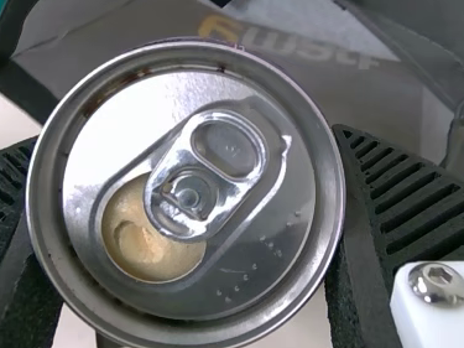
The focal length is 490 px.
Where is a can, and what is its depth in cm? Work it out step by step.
Location: (184, 177)
Edge pixels: (74, 310), (297, 87)
Size in pixels = sqrt((297 - 74)^2 + (310 - 87)^2) = 315 px
True size: about 5.5 cm
Distance = focal length * true size / size in pixels = 490 * 5.5 / 315 = 8.6 cm
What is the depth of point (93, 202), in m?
0.087
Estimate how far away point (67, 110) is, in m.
0.088
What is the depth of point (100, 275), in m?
0.085
